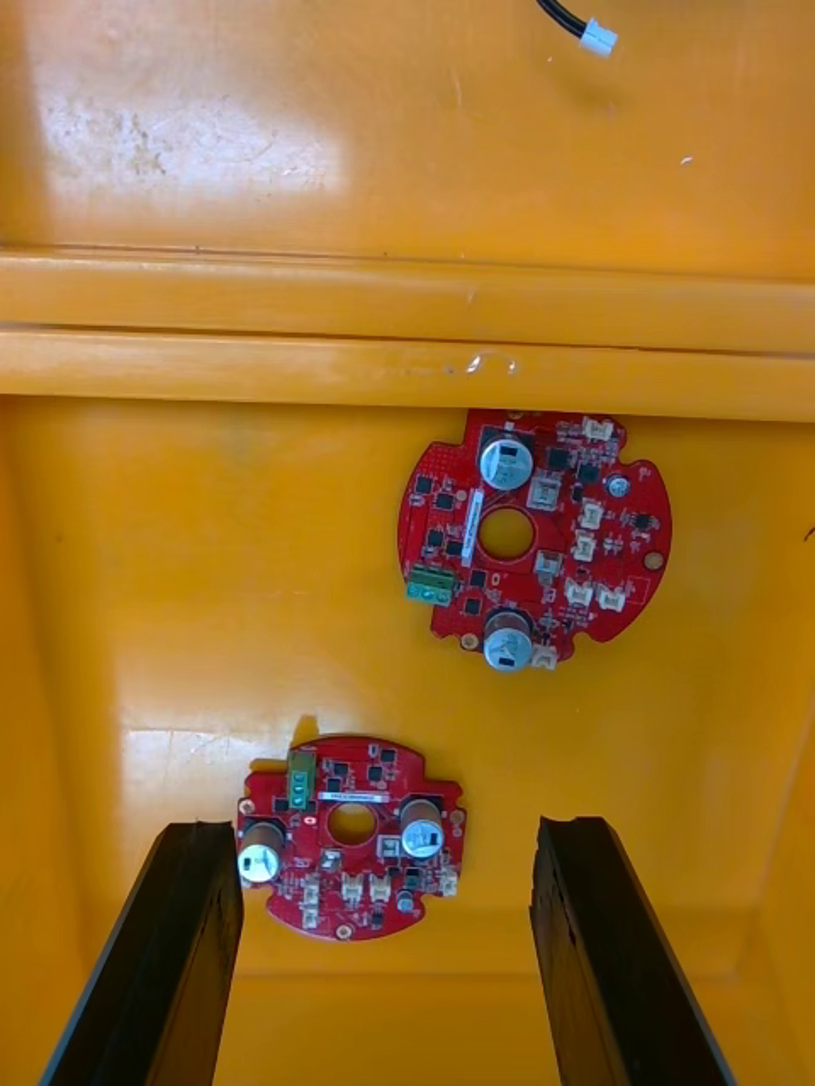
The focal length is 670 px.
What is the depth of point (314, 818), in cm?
26.4
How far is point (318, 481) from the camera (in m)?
0.229
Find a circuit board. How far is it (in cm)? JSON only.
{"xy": [601, 540], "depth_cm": 22.1}
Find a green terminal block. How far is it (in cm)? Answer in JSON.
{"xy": [423, 582], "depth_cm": 22.6}
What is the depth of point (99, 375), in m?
0.154
